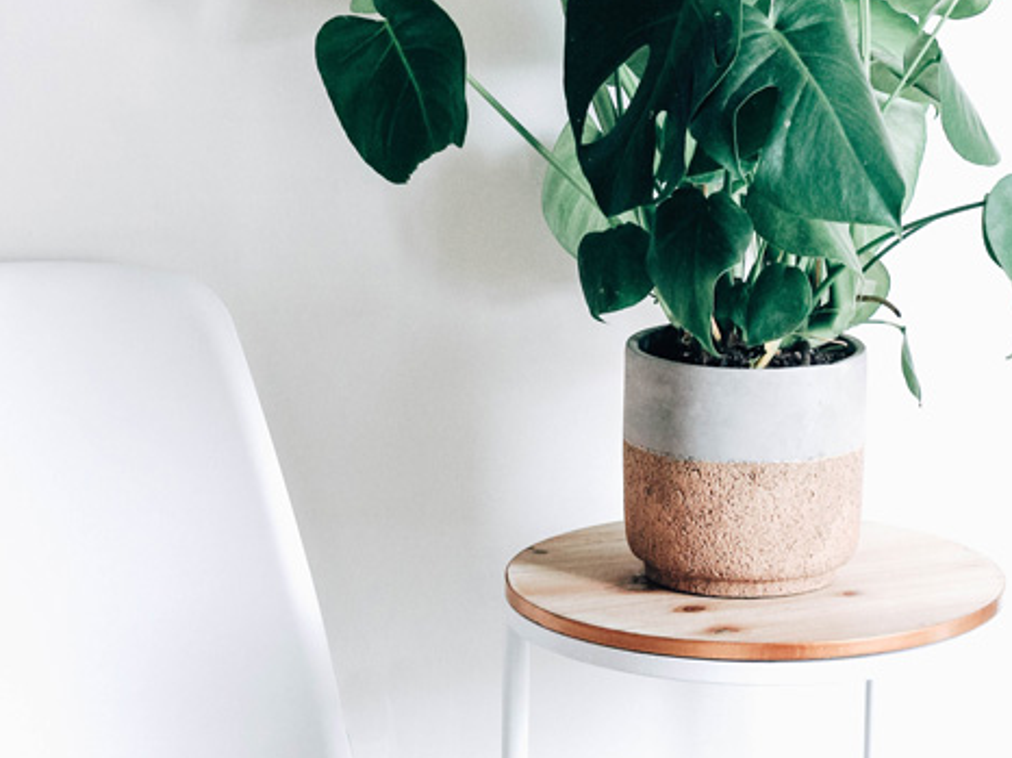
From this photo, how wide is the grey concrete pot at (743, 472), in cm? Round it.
About 17 centimeters.

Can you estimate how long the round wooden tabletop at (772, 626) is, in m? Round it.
About 0.34 meters.

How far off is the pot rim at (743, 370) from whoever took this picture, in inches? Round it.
About 69 inches.

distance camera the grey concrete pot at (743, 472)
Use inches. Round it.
About 70 inches.

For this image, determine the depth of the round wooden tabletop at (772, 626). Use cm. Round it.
About 173 centimeters.

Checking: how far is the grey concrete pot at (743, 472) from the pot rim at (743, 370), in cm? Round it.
About 7 centimeters.

